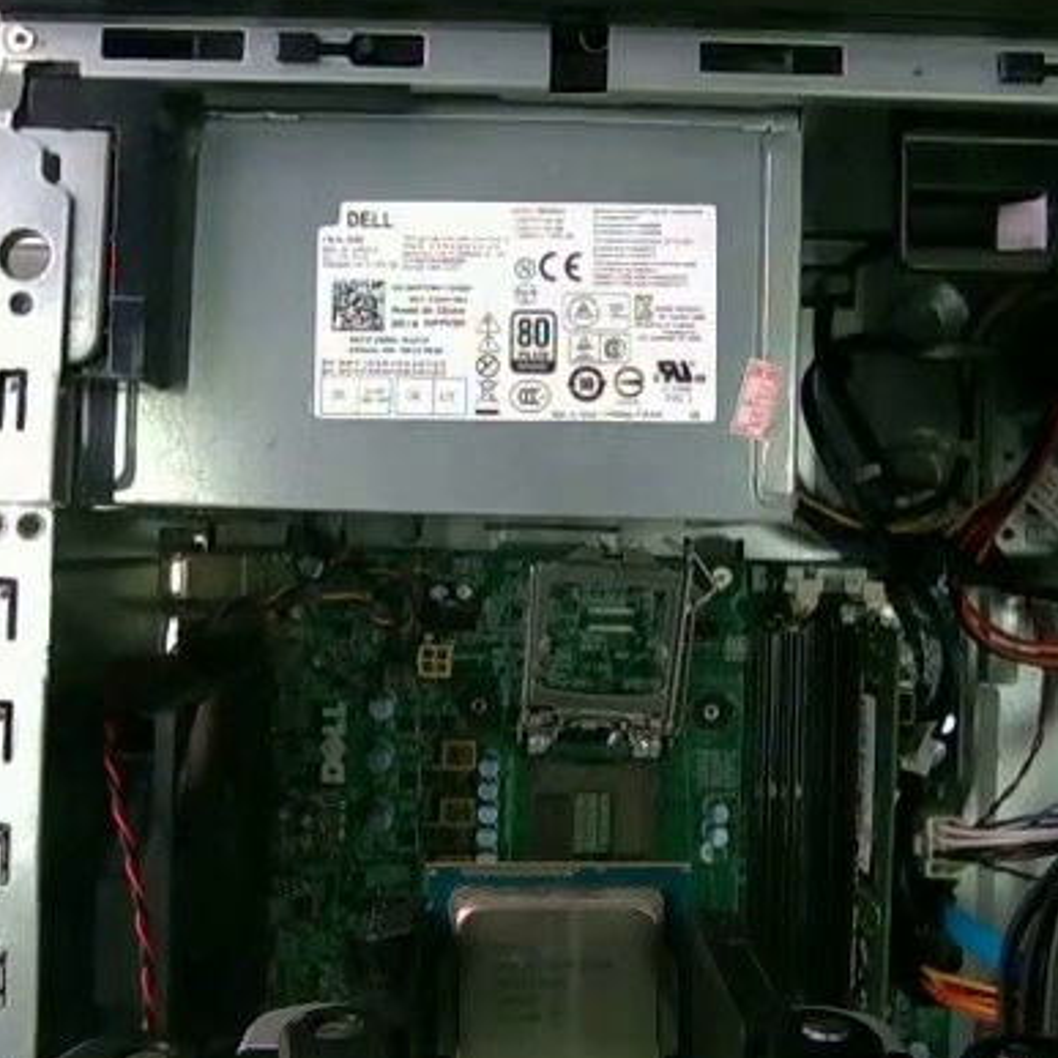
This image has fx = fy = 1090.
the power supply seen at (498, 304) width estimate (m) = 0.077
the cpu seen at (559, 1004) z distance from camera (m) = 0.150
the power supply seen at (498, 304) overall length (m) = 0.116
